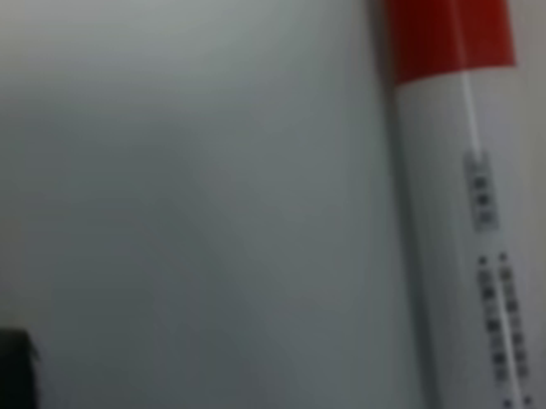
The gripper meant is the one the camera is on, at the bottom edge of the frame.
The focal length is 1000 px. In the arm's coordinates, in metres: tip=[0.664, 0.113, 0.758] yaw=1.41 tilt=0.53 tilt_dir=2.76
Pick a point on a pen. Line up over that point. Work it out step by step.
Pen: at (470, 183)
Where the gripper would land: (352, 391)
Error right in the picture ≈ 0.011 m
Error up in the picture ≈ 0.025 m
Picture right, in the arm's axes = (cos(yaw), sin(yaw)) = (cos(1.41), sin(1.41)) = (0.160, 0.987)
Picture up, in the arm's axes = (-sin(yaw), cos(yaw)) = (-0.987, 0.160)
Move = error right · picture right + error up · picture up = 0.011 · (0.160, 0.987) + 0.025 · (-0.987, 0.160) = (-0.023, 0.015) m
New position = tip + move = (0.664, 0.113) + (-0.023, 0.015) = (0.641, 0.128) m
Length of the move = √((-0.023)² + 0.015²) = 0.027 m
Already lined up (within 0.02 m)? 0.027 ≥ 0.02, so no
